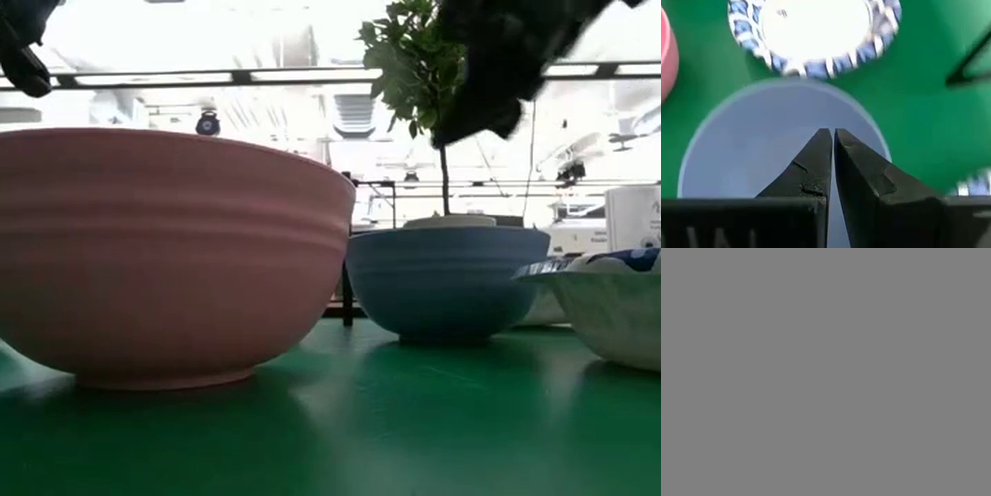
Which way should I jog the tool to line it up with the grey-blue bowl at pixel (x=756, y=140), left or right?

left

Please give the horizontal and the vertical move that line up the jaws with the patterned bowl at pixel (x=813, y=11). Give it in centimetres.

1 to the left / 4 up

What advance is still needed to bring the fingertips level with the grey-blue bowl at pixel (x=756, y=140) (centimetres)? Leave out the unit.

12

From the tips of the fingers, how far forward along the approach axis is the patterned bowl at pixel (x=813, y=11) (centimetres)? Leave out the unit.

25

